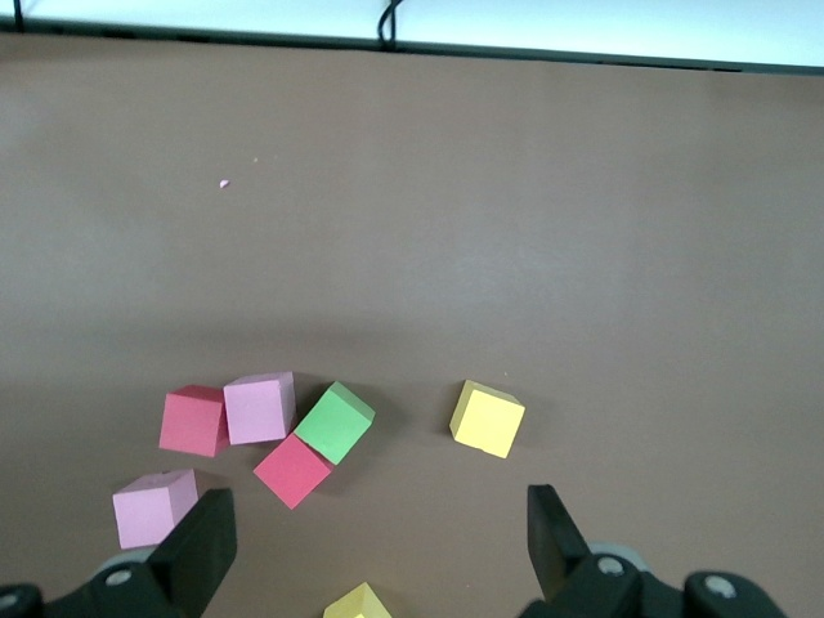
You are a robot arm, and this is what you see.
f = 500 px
1. Could you work out the distance between the red block at pixel (x=196, y=430) and the yellow foam cube at pixel (x=484, y=424)?
Roughly 304 mm.
2. How wide does the hand have to open to take the red block at pixel (x=196, y=430)?
Roughly 65 mm.
3. How wide should I open the fingers to get around the yellow foam cube at pixel (x=484, y=424)?
Roughly 70 mm.
4. Work out how far the pink block at pixel (x=292, y=470) is from the green cube at pixel (x=339, y=419).
Roughly 74 mm.
5. Would you mind estimating how wide the pink block at pixel (x=292, y=470) is?
Roughly 61 mm.
